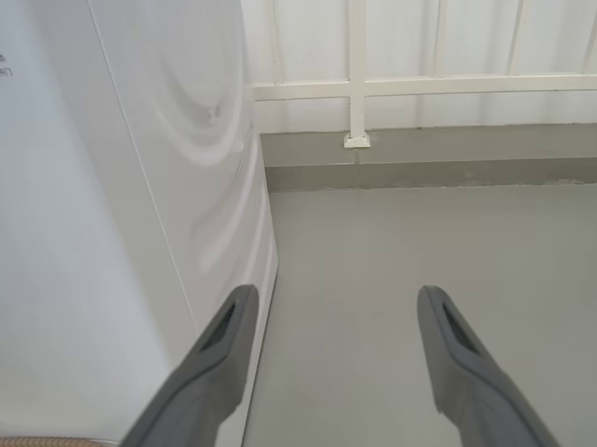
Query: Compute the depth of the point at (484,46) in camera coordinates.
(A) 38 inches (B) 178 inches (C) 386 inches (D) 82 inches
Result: A
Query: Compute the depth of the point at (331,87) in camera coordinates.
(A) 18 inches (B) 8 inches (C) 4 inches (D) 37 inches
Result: D
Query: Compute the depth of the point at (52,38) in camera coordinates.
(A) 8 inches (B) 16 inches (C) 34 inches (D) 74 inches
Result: A
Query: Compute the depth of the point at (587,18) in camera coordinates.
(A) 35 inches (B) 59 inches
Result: A
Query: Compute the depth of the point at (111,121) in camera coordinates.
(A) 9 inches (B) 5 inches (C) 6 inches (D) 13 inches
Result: A
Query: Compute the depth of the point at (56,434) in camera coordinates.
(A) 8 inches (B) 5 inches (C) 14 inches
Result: C
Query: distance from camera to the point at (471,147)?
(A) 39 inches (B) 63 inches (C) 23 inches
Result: A
